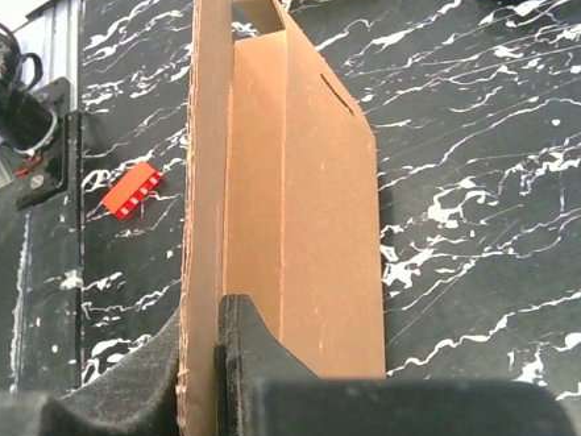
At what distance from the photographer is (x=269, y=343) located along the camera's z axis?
0.101 metres

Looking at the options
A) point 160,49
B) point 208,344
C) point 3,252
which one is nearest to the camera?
point 208,344

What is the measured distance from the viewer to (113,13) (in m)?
0.709

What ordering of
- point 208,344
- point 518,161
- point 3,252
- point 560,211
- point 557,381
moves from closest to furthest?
point 208,344, point 557,381, point 560,211, point 518,161, point 3,252

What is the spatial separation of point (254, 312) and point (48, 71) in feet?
2.314

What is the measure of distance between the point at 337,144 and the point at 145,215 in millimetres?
240

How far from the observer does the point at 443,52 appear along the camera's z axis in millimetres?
455

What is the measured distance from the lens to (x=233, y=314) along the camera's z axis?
0.120 meters

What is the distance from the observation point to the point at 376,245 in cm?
36.0

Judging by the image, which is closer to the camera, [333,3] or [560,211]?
[560,211]

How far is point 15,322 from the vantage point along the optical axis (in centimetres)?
47.9

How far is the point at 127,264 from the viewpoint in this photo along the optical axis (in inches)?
18.25

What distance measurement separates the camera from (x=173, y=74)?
0.584 metres

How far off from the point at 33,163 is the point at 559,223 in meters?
0.537

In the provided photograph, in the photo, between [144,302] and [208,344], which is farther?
[144,302]

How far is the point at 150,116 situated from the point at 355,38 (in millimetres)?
227

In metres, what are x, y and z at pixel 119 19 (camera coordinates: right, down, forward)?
(-0.232, -0.269, 0.696)

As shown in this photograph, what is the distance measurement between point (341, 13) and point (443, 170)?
0.221 metres

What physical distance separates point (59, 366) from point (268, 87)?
1.082ft

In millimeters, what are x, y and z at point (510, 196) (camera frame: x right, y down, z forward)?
(149, -14, 367)

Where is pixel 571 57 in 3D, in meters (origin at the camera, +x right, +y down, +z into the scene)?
(0.207, -0.118, 0.407)

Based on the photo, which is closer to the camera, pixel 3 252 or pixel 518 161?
pixel 518 161

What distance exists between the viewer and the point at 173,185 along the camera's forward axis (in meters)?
0.494
